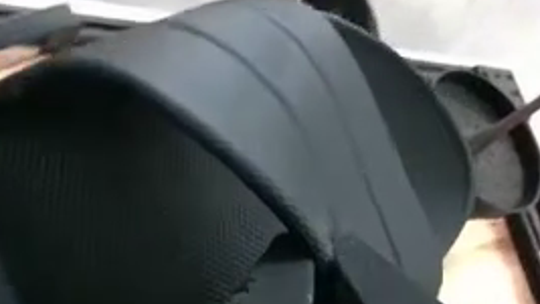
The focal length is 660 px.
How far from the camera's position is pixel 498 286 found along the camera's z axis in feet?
1.895

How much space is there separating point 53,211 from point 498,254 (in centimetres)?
53.7

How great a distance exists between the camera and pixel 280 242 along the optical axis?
10.2 centimetres

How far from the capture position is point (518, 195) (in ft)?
1.677

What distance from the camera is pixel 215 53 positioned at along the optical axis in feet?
0.385

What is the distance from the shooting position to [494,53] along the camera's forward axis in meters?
2.497

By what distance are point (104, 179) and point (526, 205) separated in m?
0.433

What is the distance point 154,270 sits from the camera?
0.433ft

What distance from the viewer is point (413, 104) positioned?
160 millimetres

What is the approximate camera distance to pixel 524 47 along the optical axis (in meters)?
2.646

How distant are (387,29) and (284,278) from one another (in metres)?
2.195

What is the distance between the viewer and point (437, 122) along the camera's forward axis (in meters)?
0.163

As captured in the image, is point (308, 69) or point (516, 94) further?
point (516, 94)

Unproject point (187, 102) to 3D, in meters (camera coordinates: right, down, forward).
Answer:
(-0.013, -0.008, 0.105)

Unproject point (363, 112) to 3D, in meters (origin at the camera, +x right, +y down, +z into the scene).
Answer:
(0.019, -0.008, 0.135)

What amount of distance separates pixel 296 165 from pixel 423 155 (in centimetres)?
5.6

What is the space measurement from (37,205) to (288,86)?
0.056 metres

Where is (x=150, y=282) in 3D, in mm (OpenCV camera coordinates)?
(-24, 26, 132)

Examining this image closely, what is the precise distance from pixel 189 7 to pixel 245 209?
1.690m
